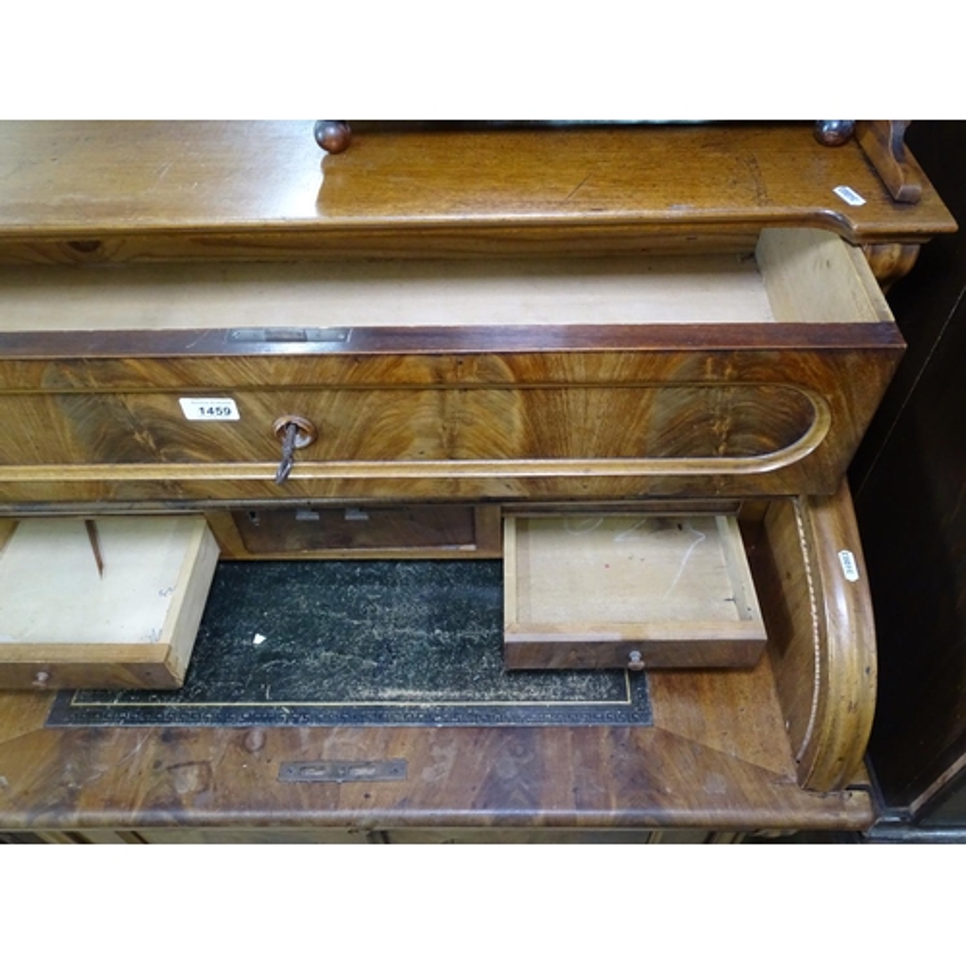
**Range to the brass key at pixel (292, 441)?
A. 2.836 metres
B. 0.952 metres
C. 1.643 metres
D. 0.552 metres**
B.

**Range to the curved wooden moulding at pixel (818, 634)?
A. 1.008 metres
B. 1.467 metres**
A.

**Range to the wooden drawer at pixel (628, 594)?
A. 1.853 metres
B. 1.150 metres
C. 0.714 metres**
B.

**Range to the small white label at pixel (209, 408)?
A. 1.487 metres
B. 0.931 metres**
B.

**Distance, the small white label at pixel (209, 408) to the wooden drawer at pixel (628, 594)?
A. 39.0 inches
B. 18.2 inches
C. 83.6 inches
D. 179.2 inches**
B.

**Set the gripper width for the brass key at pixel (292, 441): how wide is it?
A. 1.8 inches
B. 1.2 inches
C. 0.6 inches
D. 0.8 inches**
B.

